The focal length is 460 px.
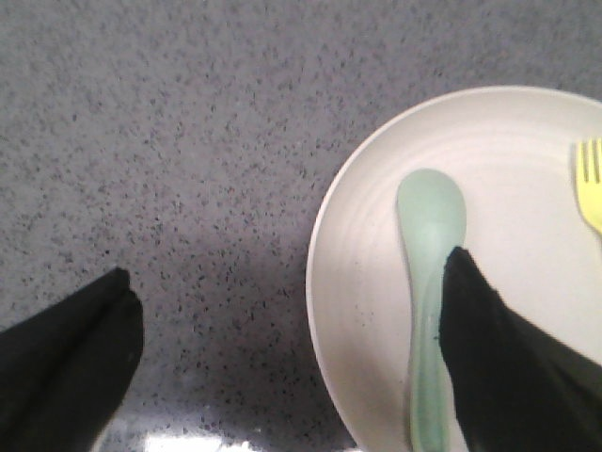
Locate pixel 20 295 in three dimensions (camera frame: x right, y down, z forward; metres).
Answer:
(-0.147, 0.047, 0.244)

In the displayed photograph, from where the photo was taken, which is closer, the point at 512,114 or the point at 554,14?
the point at 512,114

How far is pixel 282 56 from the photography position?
0.300 meters

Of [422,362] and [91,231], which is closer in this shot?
[422,362]

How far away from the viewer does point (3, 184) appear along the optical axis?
267 mm

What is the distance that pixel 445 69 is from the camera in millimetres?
298

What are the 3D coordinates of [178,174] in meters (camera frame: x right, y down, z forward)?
(-0.072, -0.018, 0.269)

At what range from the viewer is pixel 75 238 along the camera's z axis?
255 millimetres

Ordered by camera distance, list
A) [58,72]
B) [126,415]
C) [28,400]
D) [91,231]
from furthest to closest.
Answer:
[58,72], [91,231], [126,415], [28,400]

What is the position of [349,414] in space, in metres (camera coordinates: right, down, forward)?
(0.021, 0.091, 0.202)

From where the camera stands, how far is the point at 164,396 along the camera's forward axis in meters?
0.225

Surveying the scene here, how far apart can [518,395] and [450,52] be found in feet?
0.876

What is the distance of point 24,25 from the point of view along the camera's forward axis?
31.0cm

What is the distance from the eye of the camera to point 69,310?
8.2 centimetres

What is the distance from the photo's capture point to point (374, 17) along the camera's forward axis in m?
0.313

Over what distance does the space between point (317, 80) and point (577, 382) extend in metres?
0.251

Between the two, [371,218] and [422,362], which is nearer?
[422,362]

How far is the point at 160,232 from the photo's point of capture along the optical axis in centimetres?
25.6

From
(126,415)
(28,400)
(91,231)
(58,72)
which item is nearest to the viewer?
(28,400)

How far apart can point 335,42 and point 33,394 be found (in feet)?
0.917

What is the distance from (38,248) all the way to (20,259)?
10mm

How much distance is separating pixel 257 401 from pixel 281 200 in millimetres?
106

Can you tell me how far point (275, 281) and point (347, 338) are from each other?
0.157 ft
